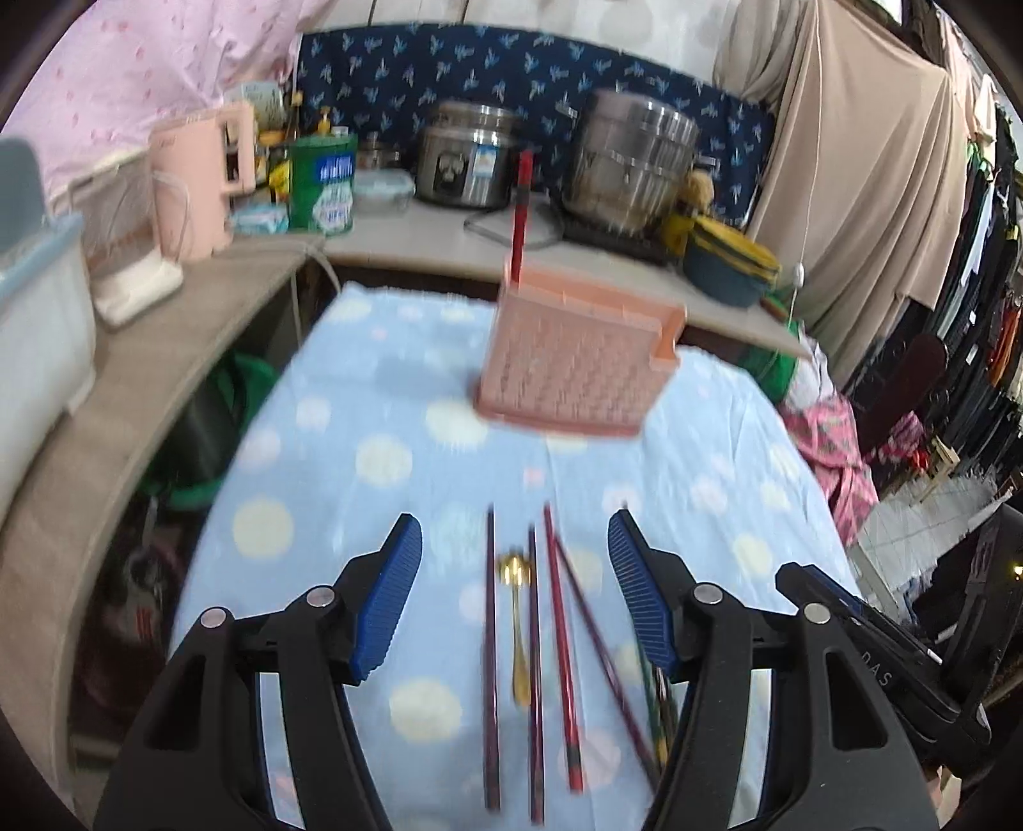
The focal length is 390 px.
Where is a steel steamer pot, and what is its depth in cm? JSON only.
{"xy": [630, 165], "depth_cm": 65.5}
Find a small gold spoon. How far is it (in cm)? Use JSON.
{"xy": [518, 613], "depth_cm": 25.9}
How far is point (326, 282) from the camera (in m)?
0.700
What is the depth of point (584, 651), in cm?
24.6
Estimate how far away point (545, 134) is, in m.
0.918
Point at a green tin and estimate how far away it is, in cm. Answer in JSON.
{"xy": [323, 182], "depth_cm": 52.1}
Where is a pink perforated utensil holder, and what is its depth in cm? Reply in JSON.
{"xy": [575, 363], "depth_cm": 34.2}
